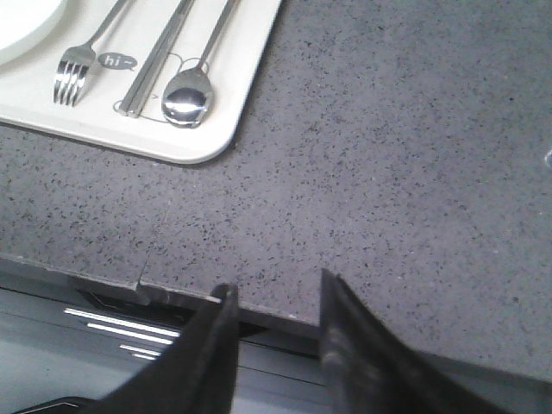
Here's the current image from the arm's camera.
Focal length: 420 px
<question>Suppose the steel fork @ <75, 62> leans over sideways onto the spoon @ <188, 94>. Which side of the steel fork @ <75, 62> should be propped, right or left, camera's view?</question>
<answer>right</answer>
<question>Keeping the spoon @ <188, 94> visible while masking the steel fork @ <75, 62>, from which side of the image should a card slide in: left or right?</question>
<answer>left</answer>
